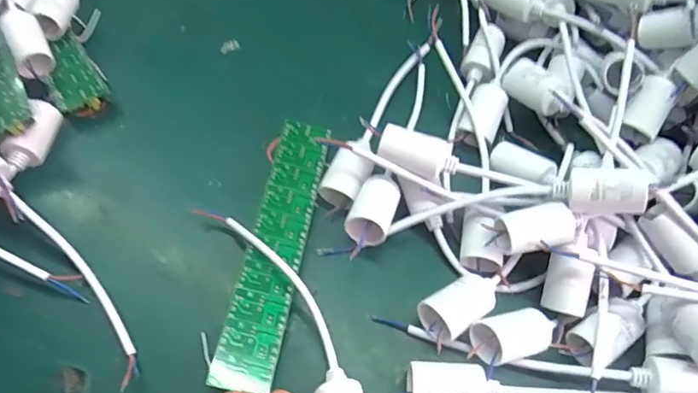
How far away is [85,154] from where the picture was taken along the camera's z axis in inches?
16.53

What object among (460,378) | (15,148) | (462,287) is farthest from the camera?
(15,148)

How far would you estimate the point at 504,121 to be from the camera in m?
0.443

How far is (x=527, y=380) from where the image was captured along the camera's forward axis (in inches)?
12.84

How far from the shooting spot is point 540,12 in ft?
1.476

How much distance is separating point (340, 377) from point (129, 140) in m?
0.246

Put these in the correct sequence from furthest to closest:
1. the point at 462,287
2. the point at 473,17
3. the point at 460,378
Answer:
the point at 473,17, the point at 462,287, the point at 460,378

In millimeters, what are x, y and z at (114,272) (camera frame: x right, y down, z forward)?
(-155, 51, 362)

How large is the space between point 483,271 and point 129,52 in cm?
34.3

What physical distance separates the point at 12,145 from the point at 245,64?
7.44 inches

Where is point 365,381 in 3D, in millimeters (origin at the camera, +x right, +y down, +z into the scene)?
(10, 112, 328)

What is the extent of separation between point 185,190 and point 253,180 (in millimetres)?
49

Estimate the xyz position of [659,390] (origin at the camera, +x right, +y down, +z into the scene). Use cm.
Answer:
(18.0, 11.2, 31.2)

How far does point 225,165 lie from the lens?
0.421m

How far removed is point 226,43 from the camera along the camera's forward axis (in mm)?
483

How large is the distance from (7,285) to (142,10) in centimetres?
27.1

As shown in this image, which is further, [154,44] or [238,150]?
[154,44]

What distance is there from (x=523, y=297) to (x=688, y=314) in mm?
97

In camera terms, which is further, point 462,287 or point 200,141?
point 200,141

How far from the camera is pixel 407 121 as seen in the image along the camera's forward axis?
0.442m

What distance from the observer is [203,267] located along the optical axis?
1.226 feet

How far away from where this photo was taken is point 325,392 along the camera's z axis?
0.310m
